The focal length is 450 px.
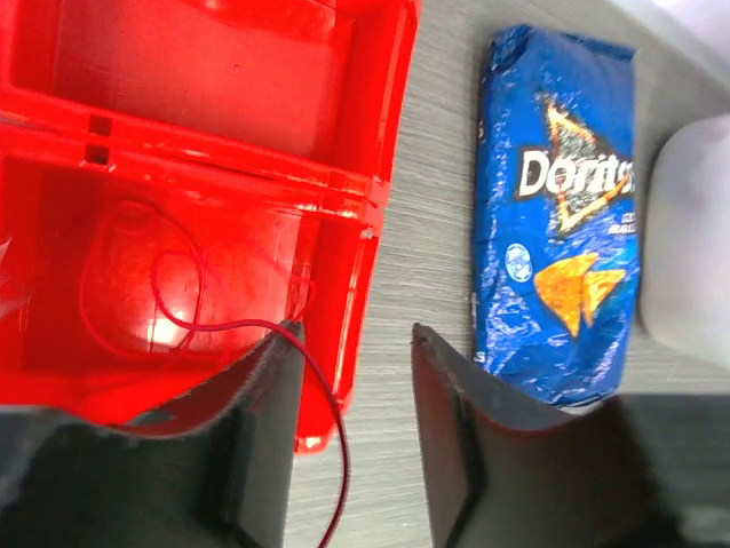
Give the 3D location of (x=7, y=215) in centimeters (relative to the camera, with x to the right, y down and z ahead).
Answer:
(-11.7, -1.9, 14.6)

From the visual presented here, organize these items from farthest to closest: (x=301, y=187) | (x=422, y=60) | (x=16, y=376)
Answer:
(x=422, y=60), (x=16, y=376), (x=301, y=187)

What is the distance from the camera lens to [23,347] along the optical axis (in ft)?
0.70

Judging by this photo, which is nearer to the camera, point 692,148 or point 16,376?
point 16,376

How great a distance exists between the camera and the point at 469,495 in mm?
70

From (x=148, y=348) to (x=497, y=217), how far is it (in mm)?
240

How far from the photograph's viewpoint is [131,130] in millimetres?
155

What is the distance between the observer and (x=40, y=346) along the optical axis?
0.22 m

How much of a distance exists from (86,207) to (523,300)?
11.32 inches

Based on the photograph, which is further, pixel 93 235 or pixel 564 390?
pixel 564 390

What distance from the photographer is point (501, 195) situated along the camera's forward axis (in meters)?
0.32

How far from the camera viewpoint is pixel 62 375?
0.726 ft

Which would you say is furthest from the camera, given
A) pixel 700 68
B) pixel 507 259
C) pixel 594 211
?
pixel 700 68

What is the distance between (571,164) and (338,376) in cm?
23.6

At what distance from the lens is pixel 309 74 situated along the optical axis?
10.15 inches

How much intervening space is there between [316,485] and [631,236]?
0.32 metres

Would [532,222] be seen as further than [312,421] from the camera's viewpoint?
Yes

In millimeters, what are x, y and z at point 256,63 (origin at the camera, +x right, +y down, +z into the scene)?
(-59, -114, 243)

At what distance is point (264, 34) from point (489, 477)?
0.25m

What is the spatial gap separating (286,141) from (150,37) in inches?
3.23

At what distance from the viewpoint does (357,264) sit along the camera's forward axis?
0.25 metres

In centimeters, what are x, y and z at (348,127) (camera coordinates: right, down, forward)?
(-1.0, -8.5, 26.1)

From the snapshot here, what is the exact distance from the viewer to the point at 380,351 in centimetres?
31.5
